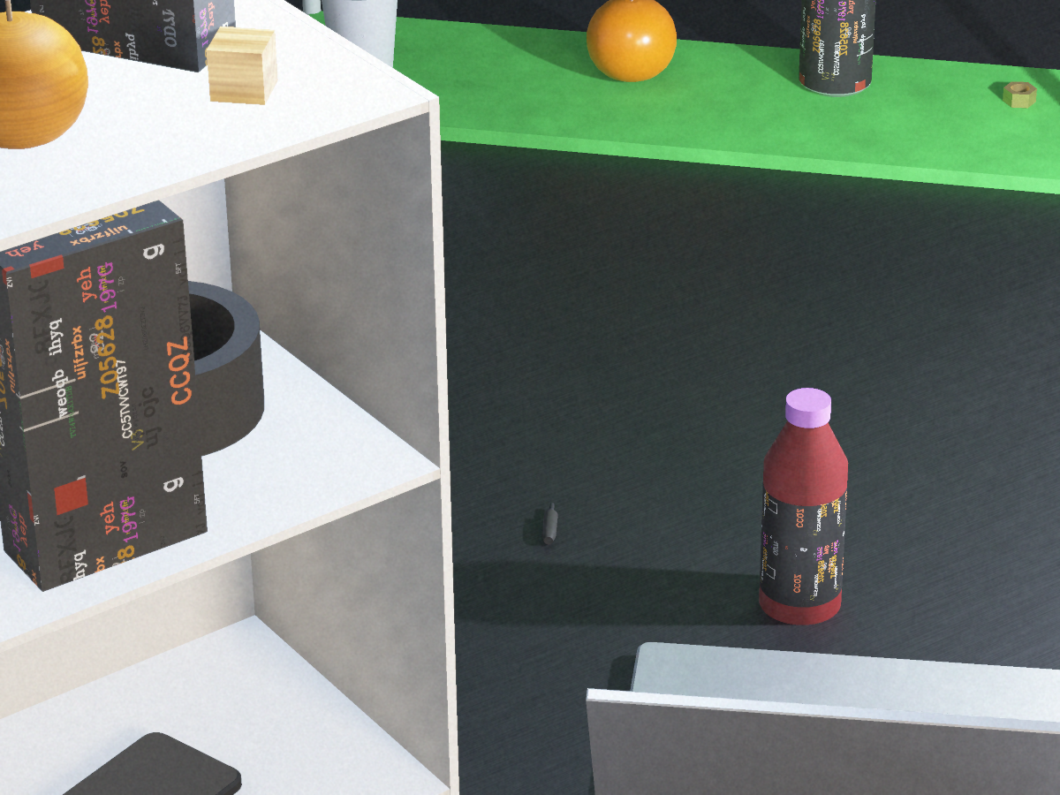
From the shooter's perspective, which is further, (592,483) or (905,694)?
(592,483)

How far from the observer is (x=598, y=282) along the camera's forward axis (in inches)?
100.48

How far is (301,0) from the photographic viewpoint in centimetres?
303.2

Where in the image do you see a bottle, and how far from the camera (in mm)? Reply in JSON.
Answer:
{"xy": [803, 515], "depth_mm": 2094}

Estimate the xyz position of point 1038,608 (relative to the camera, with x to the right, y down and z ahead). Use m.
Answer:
(0.352, 0.146, 2.156)

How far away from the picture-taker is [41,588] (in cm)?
146.6

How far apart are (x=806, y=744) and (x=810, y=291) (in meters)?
0.824

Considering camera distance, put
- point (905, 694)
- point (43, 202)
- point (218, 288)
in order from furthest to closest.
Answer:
point (905, 694)
point (218, 288)
point (43, 202)

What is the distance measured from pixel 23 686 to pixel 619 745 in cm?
34.2

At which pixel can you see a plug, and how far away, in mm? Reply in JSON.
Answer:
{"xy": [549, 525], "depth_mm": 2232}

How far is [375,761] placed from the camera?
5.521 ft

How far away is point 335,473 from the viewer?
1.553 metres

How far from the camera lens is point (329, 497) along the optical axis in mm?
1534

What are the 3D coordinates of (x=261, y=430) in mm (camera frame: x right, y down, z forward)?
(-137, 17, 1587)

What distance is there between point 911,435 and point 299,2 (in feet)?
3.109

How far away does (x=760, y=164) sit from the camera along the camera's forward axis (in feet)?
8.922

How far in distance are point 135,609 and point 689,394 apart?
2.468 ft

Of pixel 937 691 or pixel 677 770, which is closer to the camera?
pixel 677 770

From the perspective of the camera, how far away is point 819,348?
2458 millimetres
